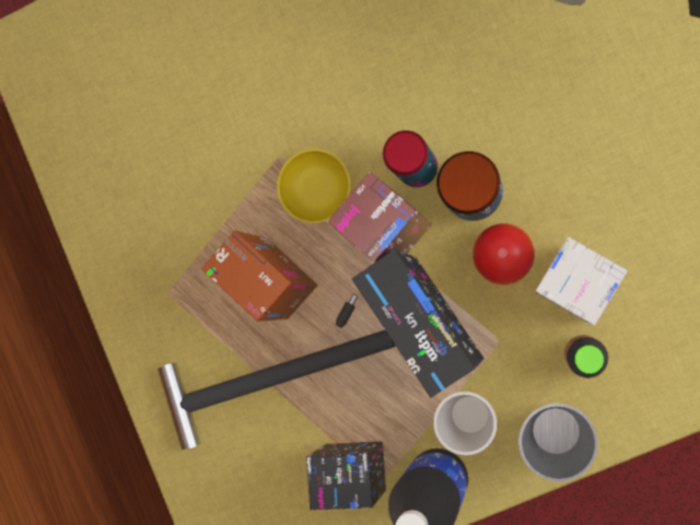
- What's the distance to the box at (346,476) from the camera position (m)? Digits only.
= 1.22
- How far is the surface at (534,485) from me, looking through this camera (m)? Digits only.
= 1.30
- Checking: how far is the surface at (422,245) from my camera right now (m)? Digits only.
= 1.34
